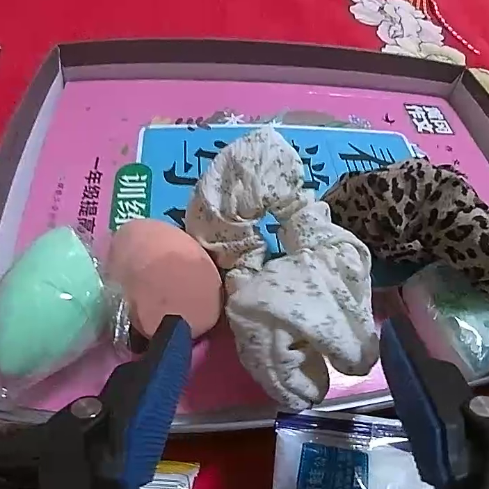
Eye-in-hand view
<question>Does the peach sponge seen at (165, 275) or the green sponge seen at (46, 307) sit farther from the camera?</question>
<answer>The peach sponge</answer>
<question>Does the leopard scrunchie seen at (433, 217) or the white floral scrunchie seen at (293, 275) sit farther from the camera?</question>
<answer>The leopard scrunchie</answer>
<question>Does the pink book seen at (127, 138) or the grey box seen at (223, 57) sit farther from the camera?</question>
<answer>The grey box</answer>
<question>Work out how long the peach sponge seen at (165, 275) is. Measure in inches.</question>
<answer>2.0 inches</answer>
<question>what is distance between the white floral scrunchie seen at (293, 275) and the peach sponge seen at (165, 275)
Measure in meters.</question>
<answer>0.046 meters</answer>
